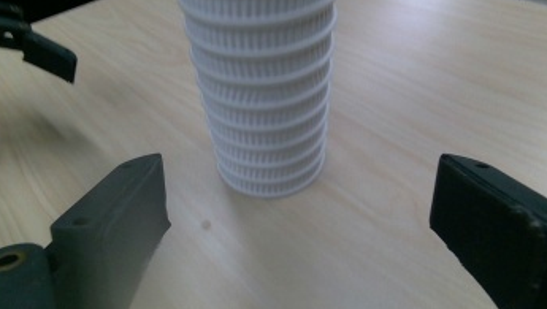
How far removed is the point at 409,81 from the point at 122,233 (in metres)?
0.295

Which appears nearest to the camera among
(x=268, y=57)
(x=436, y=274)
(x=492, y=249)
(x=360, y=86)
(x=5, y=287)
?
(x=5, y=287)

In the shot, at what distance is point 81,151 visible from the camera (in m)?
0.267

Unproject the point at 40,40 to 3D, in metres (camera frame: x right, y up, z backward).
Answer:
(-0.166, 0.081, -0.239)

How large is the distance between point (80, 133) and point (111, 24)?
203 mm

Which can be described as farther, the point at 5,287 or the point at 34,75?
the point at 34,75

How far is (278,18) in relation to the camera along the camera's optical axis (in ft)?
0.468

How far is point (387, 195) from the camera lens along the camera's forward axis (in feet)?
0.741

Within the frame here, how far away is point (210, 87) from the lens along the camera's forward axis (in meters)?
0.179

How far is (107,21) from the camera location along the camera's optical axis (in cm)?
42.7

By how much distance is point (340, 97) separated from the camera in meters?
0.299

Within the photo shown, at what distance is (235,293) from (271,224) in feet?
0.154

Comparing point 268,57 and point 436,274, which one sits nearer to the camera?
point 268,57

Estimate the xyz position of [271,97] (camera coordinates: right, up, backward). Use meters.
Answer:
(-0.001, 0.028, -0.171)

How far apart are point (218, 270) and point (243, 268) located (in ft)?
0.047

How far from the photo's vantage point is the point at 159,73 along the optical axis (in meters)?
0.339

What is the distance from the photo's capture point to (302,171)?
0.720 feet

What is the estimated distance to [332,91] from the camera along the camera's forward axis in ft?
1.001

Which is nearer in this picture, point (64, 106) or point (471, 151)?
point (471, 151)

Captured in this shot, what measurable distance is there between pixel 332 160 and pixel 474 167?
16.2 centimetres

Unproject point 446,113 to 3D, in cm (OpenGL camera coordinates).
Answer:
(13.9, 3.3, -27.9)

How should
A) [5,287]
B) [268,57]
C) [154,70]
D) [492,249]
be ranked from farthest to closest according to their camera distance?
1. [154,70]
2. [268,57]
3. [492,249]
4. [5,287]
